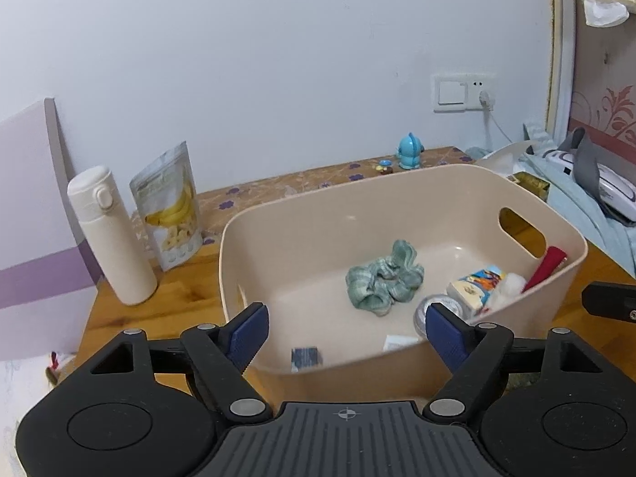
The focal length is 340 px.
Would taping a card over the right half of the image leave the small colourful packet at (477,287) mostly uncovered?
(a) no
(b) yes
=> a
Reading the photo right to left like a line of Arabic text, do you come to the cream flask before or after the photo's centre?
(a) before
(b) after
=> b
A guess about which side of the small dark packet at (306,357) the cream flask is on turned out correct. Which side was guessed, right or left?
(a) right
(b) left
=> b
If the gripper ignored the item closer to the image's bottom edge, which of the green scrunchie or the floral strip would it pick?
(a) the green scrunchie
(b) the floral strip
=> b
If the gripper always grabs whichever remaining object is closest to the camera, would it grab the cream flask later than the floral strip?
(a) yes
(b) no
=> b
